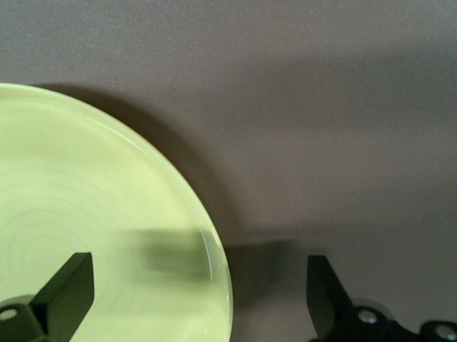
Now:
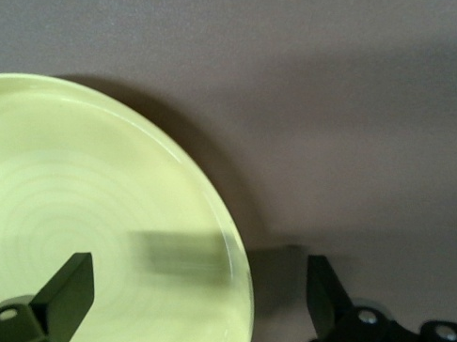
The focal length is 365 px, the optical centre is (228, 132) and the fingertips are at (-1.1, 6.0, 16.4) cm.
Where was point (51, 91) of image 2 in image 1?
[31, 100]
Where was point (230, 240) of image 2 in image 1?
[208, 238]
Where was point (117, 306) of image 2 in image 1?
[101, 307]
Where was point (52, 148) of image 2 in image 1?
[31, 155]
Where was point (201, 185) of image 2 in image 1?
[179, 187]
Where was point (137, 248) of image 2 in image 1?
[118, 250]
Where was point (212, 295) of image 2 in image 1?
[193, 291]
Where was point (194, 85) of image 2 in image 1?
[175, 94]
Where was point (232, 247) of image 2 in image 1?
[210, 244]
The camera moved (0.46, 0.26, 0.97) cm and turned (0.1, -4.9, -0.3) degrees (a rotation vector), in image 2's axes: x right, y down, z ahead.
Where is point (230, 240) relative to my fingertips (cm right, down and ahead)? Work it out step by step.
Match in image 1: (208, 238)
Lens distortion: small
With the camera's turn undone = (208, 238) rotated by (-0.1, 4.9, 0.3) degrees = (239, 239)
Shift in x = 239 - 230 = 9 px, too small to triangulate
Depth ~ 14.8 cm
Right of the camera = (x - centre x) * depth / focal length = (230 - 228) * 14.8 / 365 = 0.1 cm
Down from the camera = (y - centre y) * depth / focal length = (240 - 132) * 14.8 / 365 = 4.4 cm
Offset = (right, down, depth) - fingertips = (0.1, 4.4, 14.8) - (-1.1, 6.0, 16.4) = (1.2, -1.6, -1.6) cm
Is that point where the fingertips would close? maybe
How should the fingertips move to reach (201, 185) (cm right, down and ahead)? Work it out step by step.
Match in image 1: (179, 187)
Lens distortion: small
With the camera's turn undone = (179, 187) rotated by (-0.1, 4.9, 0.3) degrees = (210, 187)
Shift in x = 210 - 201 = 9 px, too small to triangulate
Depth ~ 14.6 cm
Right of the camera = (x - centre x) * depth / focal length = (201 - 228) * 14.6 / 365 = -1.1 cm
Down from the camera = (y - centre y) * depth / focal length = (185 - 132) * 14.6 / 365 = 2.1 cm
Offset = (right, down, depth) - fingertips = (-1.1, 2.1, 14.6) - (-1.1, 6.0, 16.4) = (0.0, -3.9, -1.8) cm
Is that point where the fingertips would close? no
